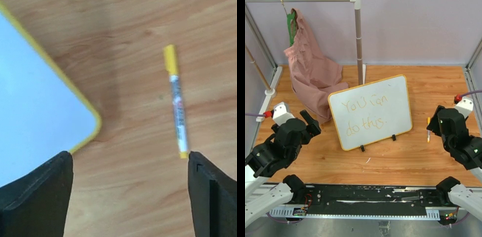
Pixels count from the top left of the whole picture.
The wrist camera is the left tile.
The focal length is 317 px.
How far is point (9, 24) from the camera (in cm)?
26.9
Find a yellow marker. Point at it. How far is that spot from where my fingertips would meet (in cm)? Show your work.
Where the fingertips would meet: at (130, 160), depth: about 14.9 cm
Yellow marker: at (176, 101), depth: about 37.9 cm
Forward = object depth - fingertip depth = 37.9 - 14.9 = 23.0 cm
Right of the fingertips: about 4.6 cm
Down from the fingertips: about -4.0 cm
Distance = sqrt(forward^2 + right^2 + down^2) = sqrt(23.0^2 + 4.6^2 + (-4.0)^2) = 23.8 cm
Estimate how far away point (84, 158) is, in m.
0.389
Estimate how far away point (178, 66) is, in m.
0.391
